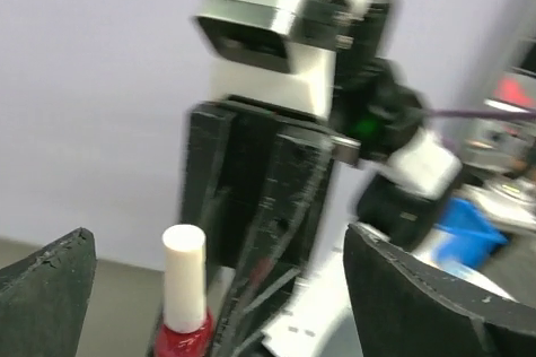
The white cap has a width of 0.015 meters.
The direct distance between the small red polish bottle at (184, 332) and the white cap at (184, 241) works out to 0.046 meters.
